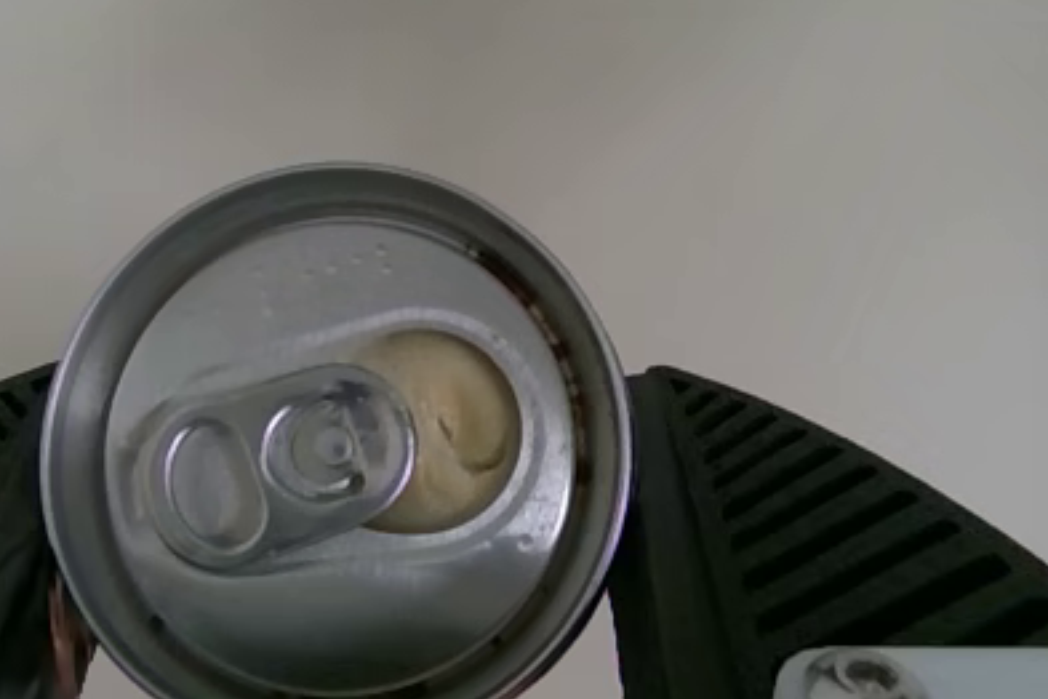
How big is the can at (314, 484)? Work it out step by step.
Real size ≈ 5.8 cm
Edges: (128, 672), (548, 251)
Apparent size = sqrt((548 - 128)^2 + (672 - 251)^2) = 595 px
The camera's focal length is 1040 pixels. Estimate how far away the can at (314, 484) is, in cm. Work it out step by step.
Distance = focal length * real size / apparent size = 1040 * 5.8 / 595 = 10.1 cm
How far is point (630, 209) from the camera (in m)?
0.301
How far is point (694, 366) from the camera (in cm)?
29.0
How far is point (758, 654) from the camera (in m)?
0.077
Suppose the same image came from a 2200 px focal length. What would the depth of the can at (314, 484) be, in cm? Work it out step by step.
Distance = focal length * real size / apparent size = 2200 * 5.8 / 595 = 21.4 cm
